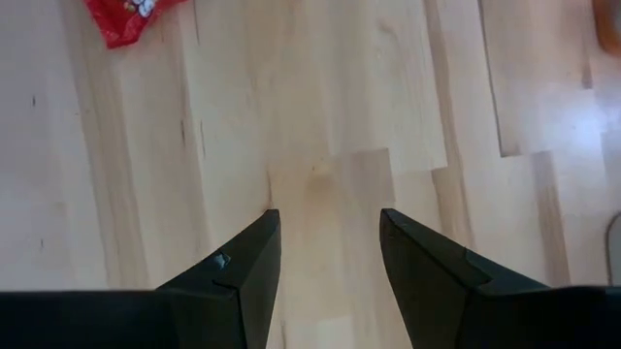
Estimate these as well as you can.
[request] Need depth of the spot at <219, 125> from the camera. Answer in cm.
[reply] 21.5
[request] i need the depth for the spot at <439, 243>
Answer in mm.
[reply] 80
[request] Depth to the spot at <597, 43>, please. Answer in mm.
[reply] 247
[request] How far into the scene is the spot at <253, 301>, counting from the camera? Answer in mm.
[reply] 67
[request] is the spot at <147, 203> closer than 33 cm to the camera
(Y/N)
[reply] Y
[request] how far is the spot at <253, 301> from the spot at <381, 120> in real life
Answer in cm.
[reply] 18.5
